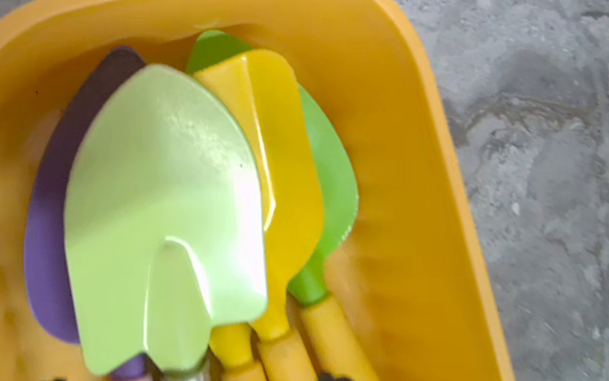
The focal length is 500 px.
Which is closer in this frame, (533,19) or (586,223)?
(533,19)

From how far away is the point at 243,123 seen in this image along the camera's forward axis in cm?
18.4

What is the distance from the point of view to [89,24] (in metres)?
0.13

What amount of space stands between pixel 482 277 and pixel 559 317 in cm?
14.9

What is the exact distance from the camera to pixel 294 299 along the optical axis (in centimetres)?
22.4

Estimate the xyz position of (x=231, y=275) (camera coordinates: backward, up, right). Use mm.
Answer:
(-174, -27, -26)

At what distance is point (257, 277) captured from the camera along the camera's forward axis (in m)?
0.18

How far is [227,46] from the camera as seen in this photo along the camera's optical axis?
0.19 meters

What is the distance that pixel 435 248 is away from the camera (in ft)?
0.68

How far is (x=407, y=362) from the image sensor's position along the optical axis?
0.24m

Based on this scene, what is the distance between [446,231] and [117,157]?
0.12 m

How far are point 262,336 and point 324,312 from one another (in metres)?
0.03

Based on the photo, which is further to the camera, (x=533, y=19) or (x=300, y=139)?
(x=533, y=19)

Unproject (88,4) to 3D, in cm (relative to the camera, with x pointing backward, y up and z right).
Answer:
(-12.1, 4.7, -5.8)

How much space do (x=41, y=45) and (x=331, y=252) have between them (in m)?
0.15

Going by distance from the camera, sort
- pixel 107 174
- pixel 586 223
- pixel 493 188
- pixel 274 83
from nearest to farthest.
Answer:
pixel 107 174 → pixel 274 83 → pixel 493 188 → pixel 586 223

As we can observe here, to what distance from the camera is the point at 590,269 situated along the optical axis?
0.33 metres
